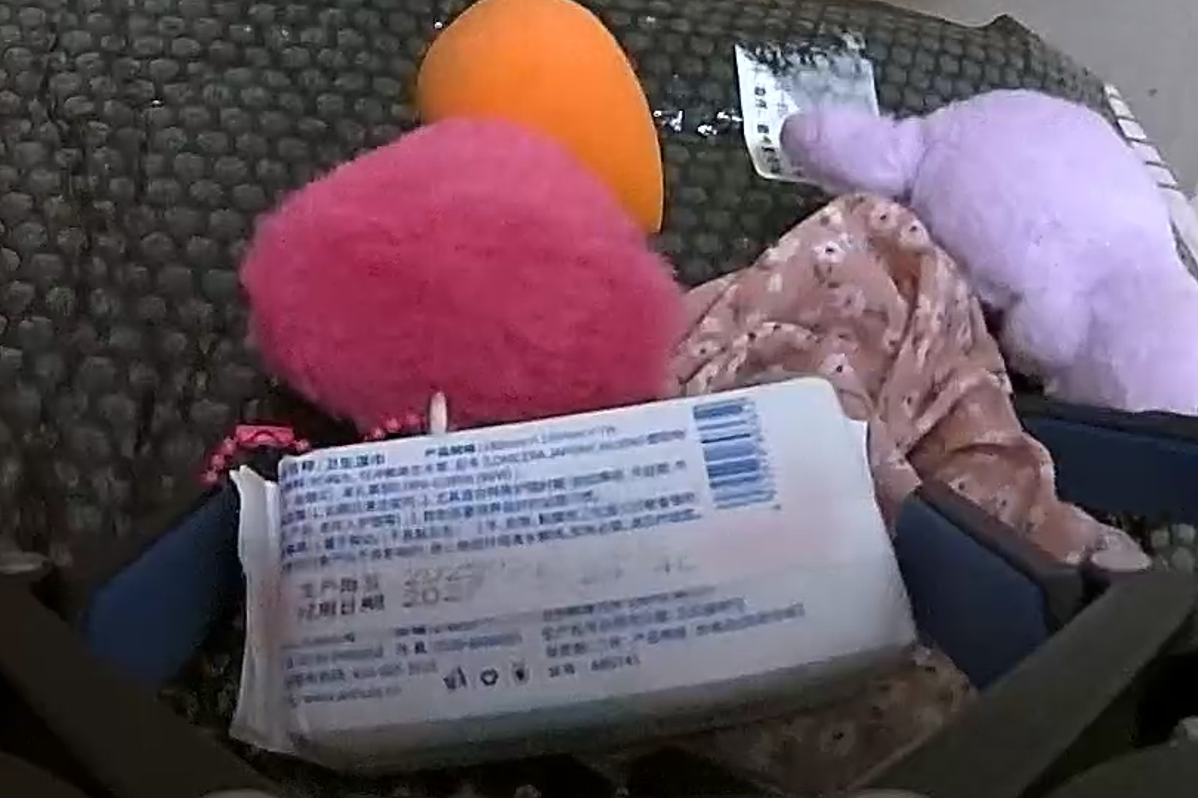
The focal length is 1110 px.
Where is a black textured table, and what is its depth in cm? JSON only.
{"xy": [71, 160], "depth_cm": 19.7}
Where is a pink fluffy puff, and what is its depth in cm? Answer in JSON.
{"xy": [463, 285], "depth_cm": 15.7}
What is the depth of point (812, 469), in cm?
14.0
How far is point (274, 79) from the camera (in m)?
0.226
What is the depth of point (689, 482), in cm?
13.9
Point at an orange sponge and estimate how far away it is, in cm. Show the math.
Position in the image: (545, 116)
Opposite edges: (440, 32), (659, 140)
Span in pixels = sqrt((659 - 440)**2 + (140 - 32)**2) = 244 px
Physical span ~ 4.5 cm
Distance from the camera = focal length * physical span / span in pixels = 1110 * 4.5 / 244 = 20.5 cm
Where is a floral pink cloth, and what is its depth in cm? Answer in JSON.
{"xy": [855, 322], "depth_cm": 17.9}
